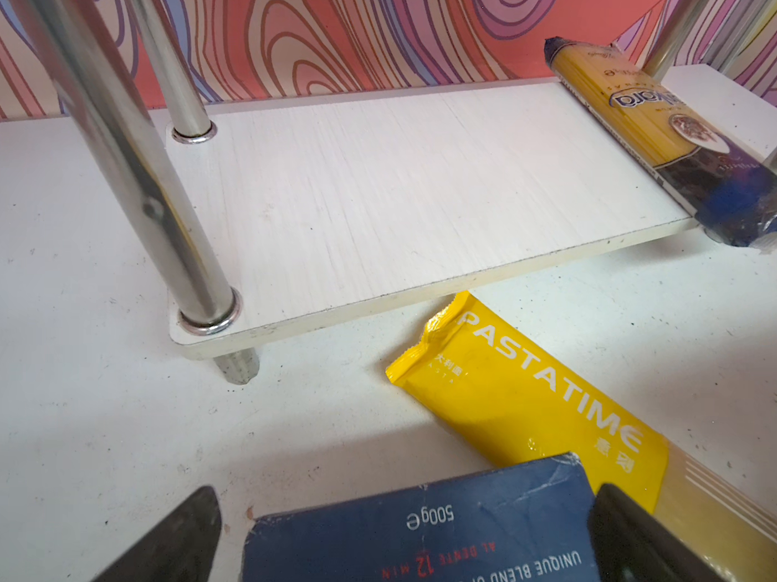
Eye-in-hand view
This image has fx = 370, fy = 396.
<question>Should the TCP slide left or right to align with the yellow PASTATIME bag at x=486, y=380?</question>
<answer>right</answer>
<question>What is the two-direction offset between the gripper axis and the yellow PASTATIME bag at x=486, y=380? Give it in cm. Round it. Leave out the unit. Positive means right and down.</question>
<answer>[6, 7]</answer>
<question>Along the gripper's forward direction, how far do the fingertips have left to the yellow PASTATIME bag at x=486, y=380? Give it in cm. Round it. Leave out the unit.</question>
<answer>13</answer>
